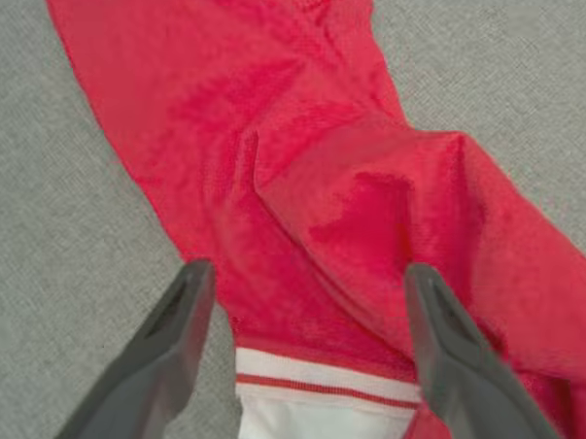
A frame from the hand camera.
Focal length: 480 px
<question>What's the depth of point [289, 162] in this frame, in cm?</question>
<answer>19.6 centimetres</answer>
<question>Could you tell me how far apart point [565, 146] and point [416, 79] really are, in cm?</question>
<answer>8.3 centimetres</answer>
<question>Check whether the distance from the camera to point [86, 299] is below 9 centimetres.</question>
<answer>no</answer>
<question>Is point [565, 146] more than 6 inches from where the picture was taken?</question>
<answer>yes</answer>
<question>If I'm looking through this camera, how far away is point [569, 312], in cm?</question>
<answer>13.3 centimetres</answer>
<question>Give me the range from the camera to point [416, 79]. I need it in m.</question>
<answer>0.244 metres</answer>
